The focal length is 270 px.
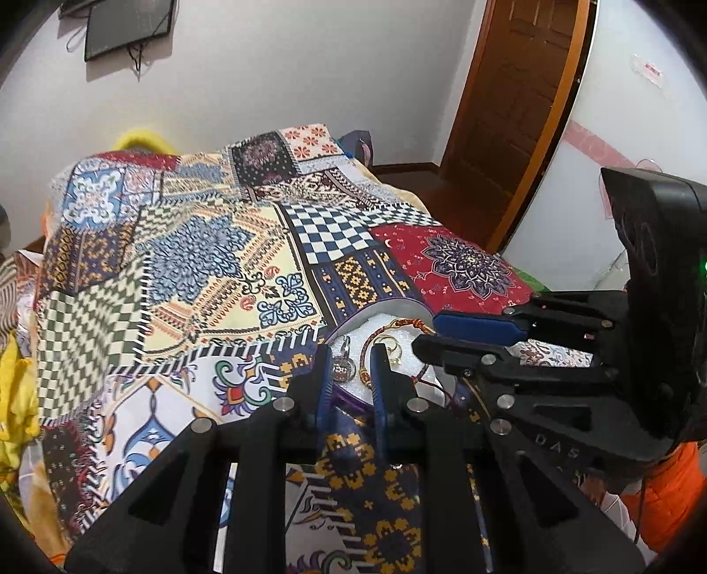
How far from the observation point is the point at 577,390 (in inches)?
2.84

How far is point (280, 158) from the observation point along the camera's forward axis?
22.36 inches

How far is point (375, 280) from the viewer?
26.8 cm

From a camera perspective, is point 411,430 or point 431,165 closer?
point 411,430

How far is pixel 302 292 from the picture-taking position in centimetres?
25.2

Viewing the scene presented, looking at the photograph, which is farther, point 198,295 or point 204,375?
point 198,295

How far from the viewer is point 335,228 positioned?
321mm

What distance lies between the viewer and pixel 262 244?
0.270 metres

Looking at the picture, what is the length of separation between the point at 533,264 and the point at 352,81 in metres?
1.312

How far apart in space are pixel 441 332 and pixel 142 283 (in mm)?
280

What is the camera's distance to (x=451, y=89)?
152.9 cm

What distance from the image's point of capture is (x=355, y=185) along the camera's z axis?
543mm

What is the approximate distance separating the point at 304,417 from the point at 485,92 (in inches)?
81.68

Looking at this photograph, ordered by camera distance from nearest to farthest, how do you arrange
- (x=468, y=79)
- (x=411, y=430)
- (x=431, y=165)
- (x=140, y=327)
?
(x=411, y=430)
(x=140, y=327)
(x=468, y=79)
(x=431, y=165)

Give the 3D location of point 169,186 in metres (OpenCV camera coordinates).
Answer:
(-0.335, -0.178, 0.383)

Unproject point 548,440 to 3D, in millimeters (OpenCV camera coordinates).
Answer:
(65, 52, 62)

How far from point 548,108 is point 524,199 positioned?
0.789 metres
